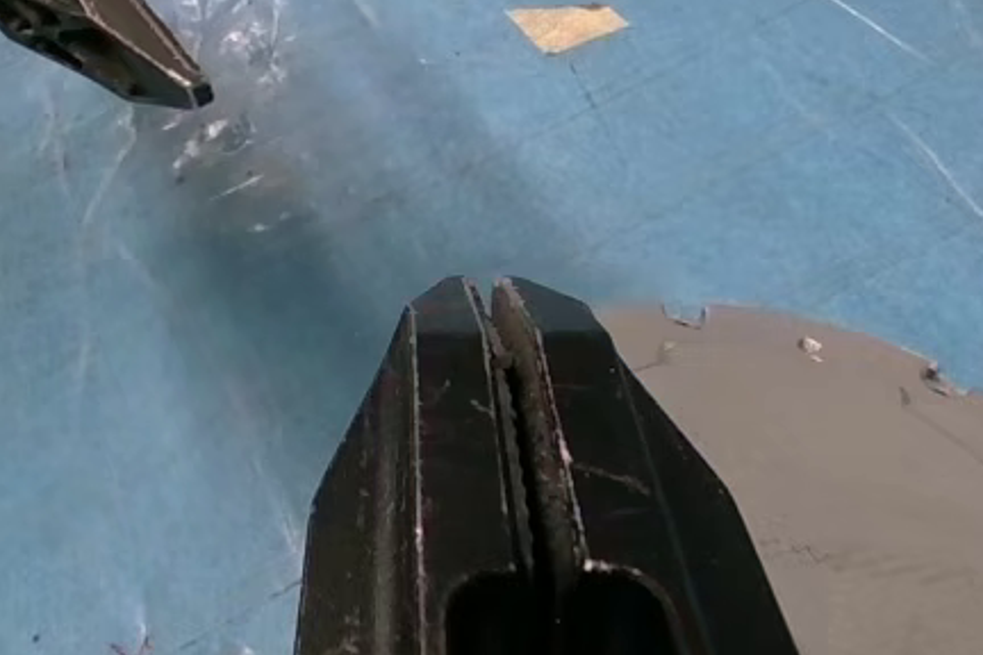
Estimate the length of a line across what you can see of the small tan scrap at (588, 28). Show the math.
Actual size ~ 2.9 cm
Edges: (522, 31), (627, 27)
Apparent size = sqrt((627 - 522)**2 + (31 - 27)**2) = 105 px
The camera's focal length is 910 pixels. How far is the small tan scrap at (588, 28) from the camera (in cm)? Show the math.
Distance = focal length * actual size / apparent size = 910 * 2.9 / 105 = 25.1 cm
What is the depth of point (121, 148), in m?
0.266
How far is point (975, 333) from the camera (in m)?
0.161
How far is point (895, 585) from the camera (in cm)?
10.2
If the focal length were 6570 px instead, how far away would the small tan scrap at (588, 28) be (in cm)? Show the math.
Distance = focal length * actual size / apparent size = 6570 * 2.9 / 105 = 181.5 cm
